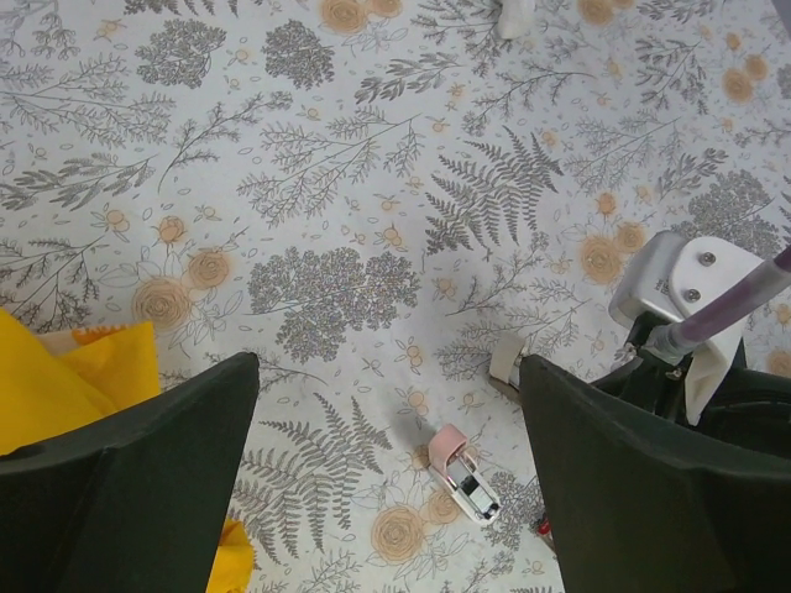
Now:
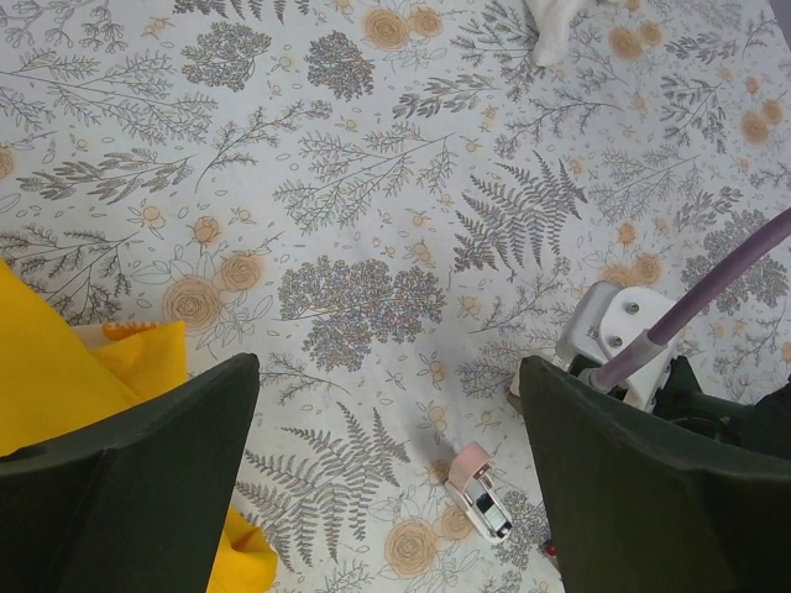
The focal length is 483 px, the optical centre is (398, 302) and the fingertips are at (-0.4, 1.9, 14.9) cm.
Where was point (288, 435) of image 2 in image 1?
[266, 428]
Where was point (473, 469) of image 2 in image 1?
[449, 450]
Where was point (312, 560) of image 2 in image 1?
[297, 551]
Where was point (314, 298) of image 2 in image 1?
[285, 290]
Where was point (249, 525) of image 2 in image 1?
[231, 520]
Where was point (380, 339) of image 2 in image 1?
[354, 327]
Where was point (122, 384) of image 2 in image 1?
[92, 388]
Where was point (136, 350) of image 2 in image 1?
[106, 353]
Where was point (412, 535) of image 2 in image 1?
[398, 521]
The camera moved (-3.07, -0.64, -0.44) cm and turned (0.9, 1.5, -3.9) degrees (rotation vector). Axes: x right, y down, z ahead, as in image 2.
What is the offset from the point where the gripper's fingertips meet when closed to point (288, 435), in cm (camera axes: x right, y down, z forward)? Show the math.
In image 1: (266, 428)
Lens distortion: small
Without the rotation = (266, 428) rotated by (-0.9, -1.5, 3.9) degrees = (243, 427)
Parallax in x = 243 − 288 = -45 px
Pixels from centre = 243 − 398 = -155 px
Depth = (focal length × move right − pixels from centre × move ahead) ÷ parallax = (483 × (-3.07) − (-155) × (-0.44)) ÷ (-45) = (-1482.81 − 68.2) ÷ (-45) = -1551.01 ÷ (-45) = 34.5 cm
Right of the camera = (x − centre x) × depth ÷ focal length = (288 − 398) × 34.5 ÷ 483 = -7.9 cm
Down from the camera = (y − centre y) × depth ÷ focal length = (435 − 302) × 34.5 ÷ 483 = 9.5 cm
From the fingertips = (right, down, depth) − fingertips = (-7.9, 9.5, 34.5) − (-0.4, 1.9, 14.9) = (-7.5, 7.6, 19.6) cm
If I closed now, would that point be between the fingertips? no
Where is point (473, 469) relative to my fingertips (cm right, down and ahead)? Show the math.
In image 1: (449, 450)
Lens distortion: small
Without the rotation = (449, 450) rotated by (-0.9, -1.5, 3.9) degrees = (426, 461)
Parallax in x = 426 − 473 = -47 px
Pixels from centre = 426 − 398 = 28 px
Depth = (focal length × move right − pixels from centre × move ahead) ÷ parallax = (483 × (-3.07) − 28 × (-0.44)) ÷ (-47) = (-1482.81 − (-12.32)) ÷ (-47) = -1470.49 ÷ (-47) = 31.3 cm
Right of the camera = (x − centre x) × depth ÷ focal length = (473 − 398) × 31.3 ÷ 483 = 4.9 cm
Down from the camera = (y − centre y) × depth ÷ focal length = (469 − 302) × 31.3 ÷ 483 = 10.8 cm
From the fingertips = (right, down, depth) − fingertips = (4.9, 10.8, 31.3) − (-0.4, 1.9, 14.9) = (5.3, 8.9, 16.4) cm
If I closed now, would that point be between the fingertips? no
